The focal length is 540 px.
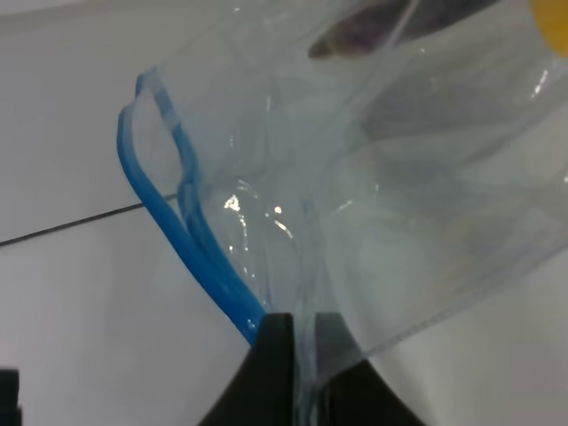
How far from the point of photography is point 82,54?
1.520 feet

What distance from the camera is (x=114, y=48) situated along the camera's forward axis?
467mm
